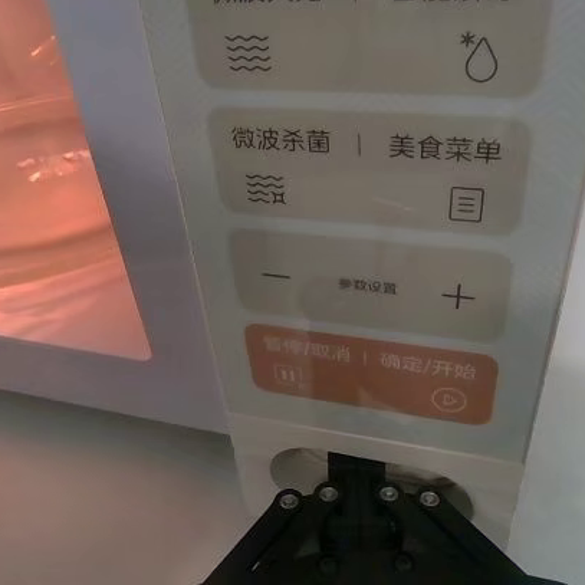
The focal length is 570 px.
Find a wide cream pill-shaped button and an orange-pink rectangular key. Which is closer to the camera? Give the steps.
Wide cream pill-shaped button: at (298, 470), depth ≈ 16.9 cm
Orange-pink rectangular key: at (368, 377), depth ≈ 13.3 cm
Depths: 13.3 < 16.9
Closer to the camera: orange-pink rectangular key
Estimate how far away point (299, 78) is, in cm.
9.8
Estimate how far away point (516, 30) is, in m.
0.085
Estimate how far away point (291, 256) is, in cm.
11.9
